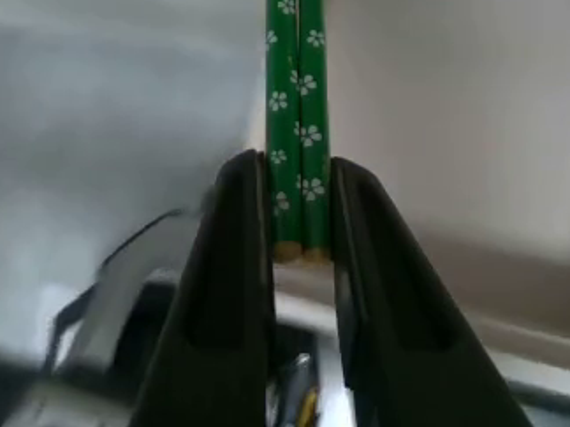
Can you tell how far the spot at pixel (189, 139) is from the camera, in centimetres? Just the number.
107.6
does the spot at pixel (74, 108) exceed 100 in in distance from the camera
no
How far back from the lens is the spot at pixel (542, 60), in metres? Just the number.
0.604
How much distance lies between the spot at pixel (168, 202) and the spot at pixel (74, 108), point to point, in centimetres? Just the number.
28.7
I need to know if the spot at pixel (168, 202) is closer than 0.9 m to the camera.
no
